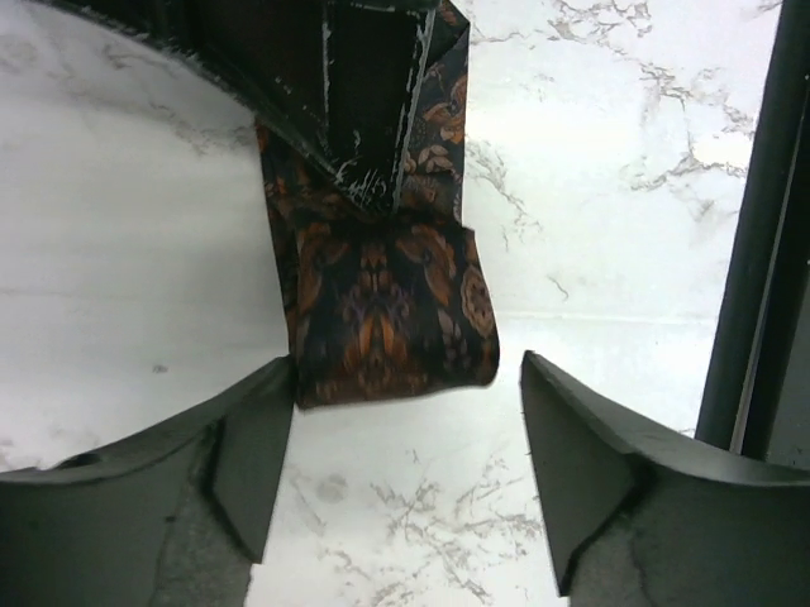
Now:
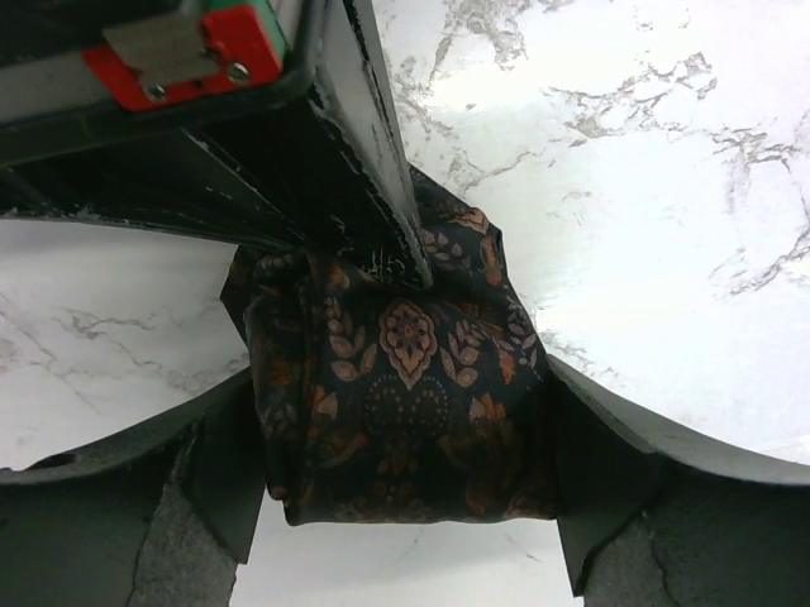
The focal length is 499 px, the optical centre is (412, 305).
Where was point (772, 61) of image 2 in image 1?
[687, 27]
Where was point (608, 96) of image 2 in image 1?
[581, 12]
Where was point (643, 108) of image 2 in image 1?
[602, 29]
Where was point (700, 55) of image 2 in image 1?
[645, 5]
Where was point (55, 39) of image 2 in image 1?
moved
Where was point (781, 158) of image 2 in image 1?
[680, 98]
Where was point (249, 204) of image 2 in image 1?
moved
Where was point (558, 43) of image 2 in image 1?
out of view
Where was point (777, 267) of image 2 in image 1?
[664, 178]
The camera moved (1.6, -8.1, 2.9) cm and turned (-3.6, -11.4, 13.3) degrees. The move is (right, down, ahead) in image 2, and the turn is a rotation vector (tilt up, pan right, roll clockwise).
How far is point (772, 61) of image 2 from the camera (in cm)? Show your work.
Match in image 1: (687, 27)
Lens distortion: small
Without the rotation = (687, 27) rotated by (3.6, 11.4, -13.3) degrees = (757, -137)
Parallax in y = -137 - 61 = -198 px
Pixels from centre = -137 - 305 = -442 px
Depth = (focal length * move down - pixels from centre * move ahead) / parallax = (499 * (-8.1) - (-442) * 2.9) / (-198) = (-4041.9 - (-1281.8)) / (-198) = -2760.1 / (-198) = 13.9 cm
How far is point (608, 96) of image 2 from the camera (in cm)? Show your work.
Match in image 1: (581, 12)
Lens distortion: small
Without the rotation = (581, 12) rotated by (3.6, 11.4, -13.3) degrees = (622, -106)
Parallax in y = -106 - 96 = -202 px
Pixels from centre = -106 - 305 = -411 px
Depth = (focal length * move down - pixels from centre * move ahead) / parallax = (499 * (-8.1) - (-411) * 2.9) / (-202) = (-4041.9 - (-1191.9)) / (-202) = -2850 / (-202) = 14.1 cm
